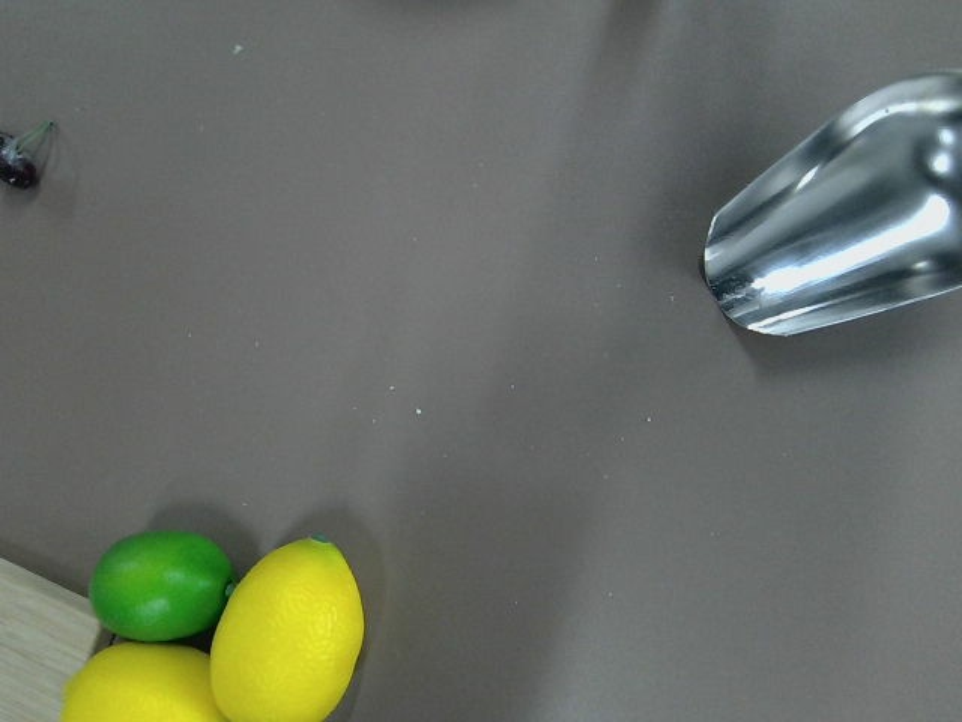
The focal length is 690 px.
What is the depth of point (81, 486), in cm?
39.5
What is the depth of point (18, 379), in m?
0.411
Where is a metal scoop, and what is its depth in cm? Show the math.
Location: (847, 232)
Endpoints: (820, 128), (871, 314)
Size in the image = sqrt((871 - 820)^2 + (314 - 128)^2) = 193 px
True size ≈ 9.2 cm
Depth = focal length * true size / size in the image = 690 * 9.2 / 193 = 32.9 cm
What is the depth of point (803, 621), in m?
0.324
